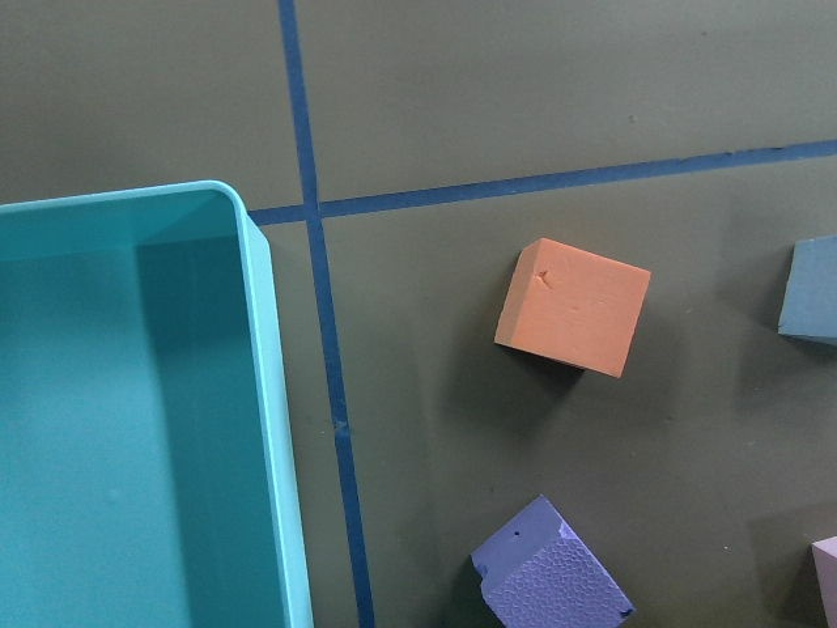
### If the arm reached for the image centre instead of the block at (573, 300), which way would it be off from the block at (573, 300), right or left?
left

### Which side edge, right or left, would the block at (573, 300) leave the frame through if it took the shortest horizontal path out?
right

